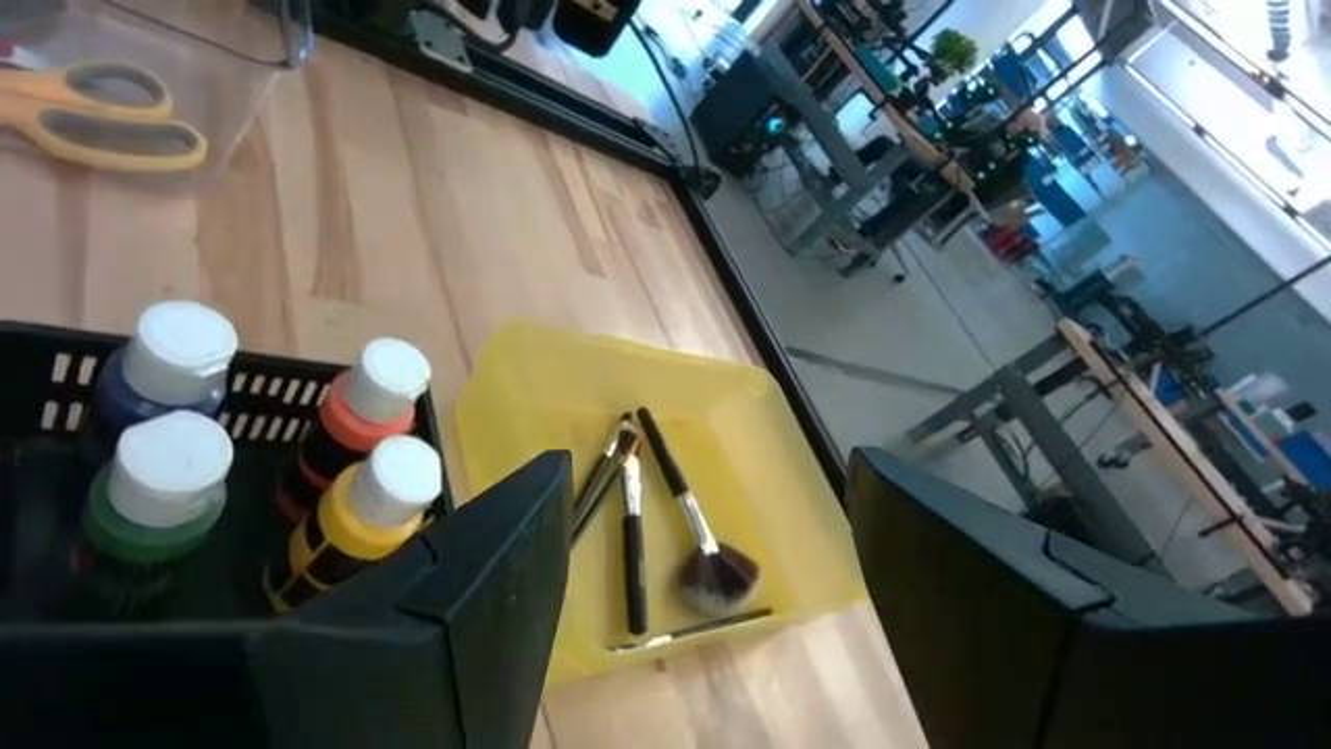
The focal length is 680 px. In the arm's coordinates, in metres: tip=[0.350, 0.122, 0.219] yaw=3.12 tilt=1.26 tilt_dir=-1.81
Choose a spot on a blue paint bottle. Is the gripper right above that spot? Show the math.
Blue paint bottle: pixel (163, 375)
Spot straight below the gripper: below the image
Error right in the image ≈ -0.105 m
Error up in the image ≈ 0.081 m
Image right, in the arm's axes = (cos(yaw), sin(yaw)) = (cos(3.12), sin(3.12)) = (-1.000, 0.022)
Image up, in the arm's axes = (-sin(yaw), cos(yaw)) = (-0.022, -1.000)
Move = error right · image right + error up · image up = -0.105 · (-1.000, 0.022) + 0.081 · (-0.022, -1.000) = (0.103, -0.083) m
New position = tip + move = (0.350, 0.122) + (0.103, -0.083) = (0.453, 0.039) m
Distance to move = √(0.103² + (-0.083)²) = 0.132 m
Lined up (within 0.02 m)? 0.132 ≥ 0.02, so no
